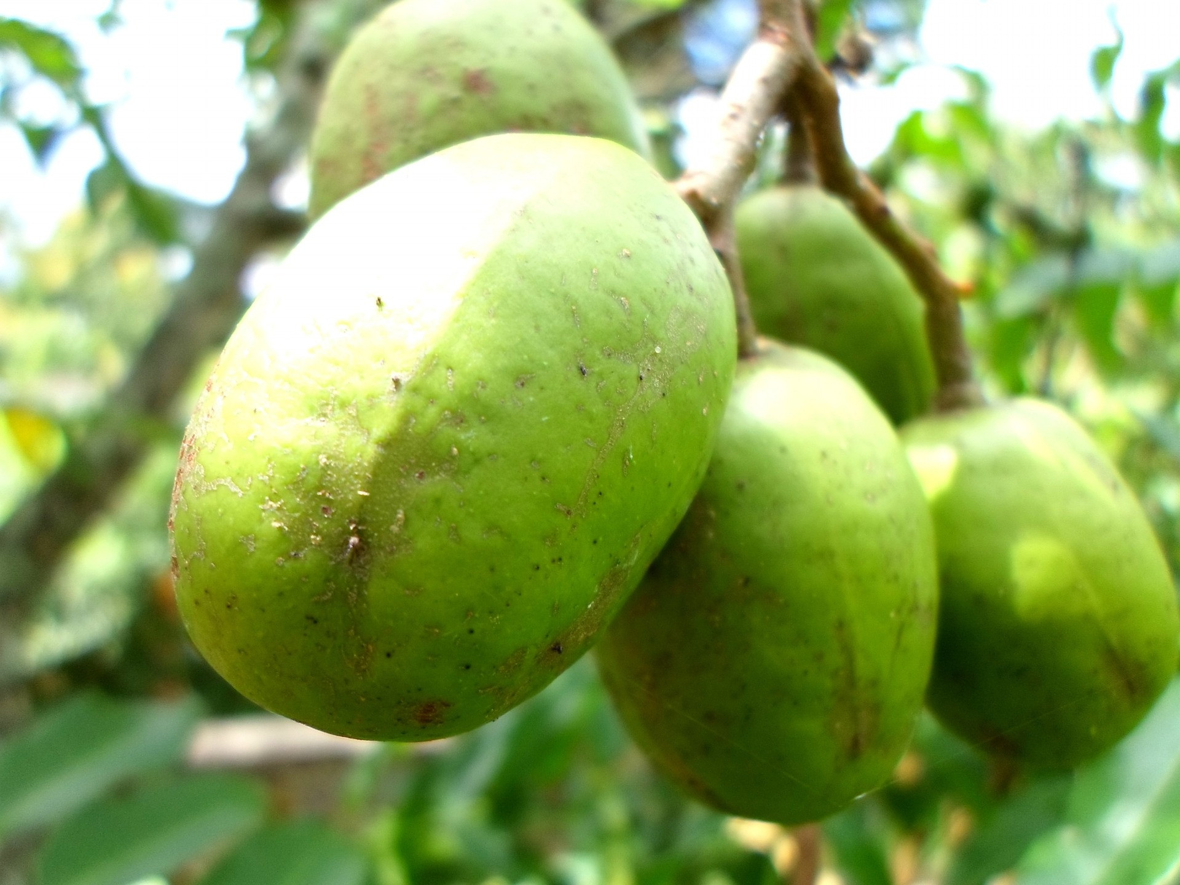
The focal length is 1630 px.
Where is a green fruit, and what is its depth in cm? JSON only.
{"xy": [452, 437], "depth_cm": 16.8}
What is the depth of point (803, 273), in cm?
24.6
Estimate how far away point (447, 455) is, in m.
0.168
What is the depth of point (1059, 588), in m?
0.210
